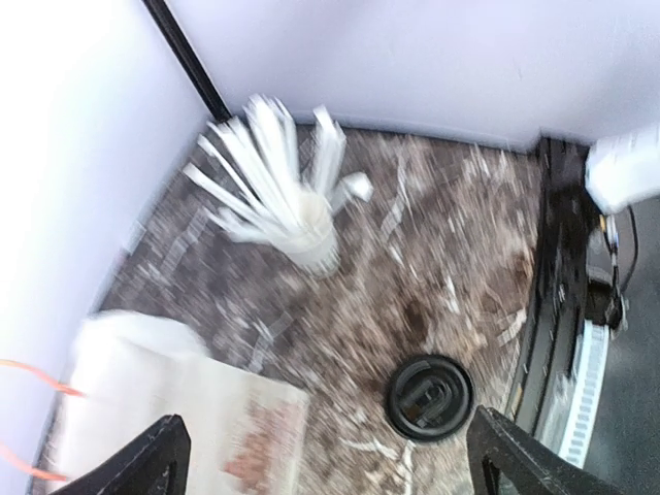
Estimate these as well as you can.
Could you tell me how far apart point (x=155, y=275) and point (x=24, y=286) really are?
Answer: 25.7 cm
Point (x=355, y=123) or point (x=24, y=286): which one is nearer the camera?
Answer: point (x=24, y=286)
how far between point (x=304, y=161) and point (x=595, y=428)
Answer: 62.2 cm
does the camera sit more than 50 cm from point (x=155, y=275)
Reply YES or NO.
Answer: YES
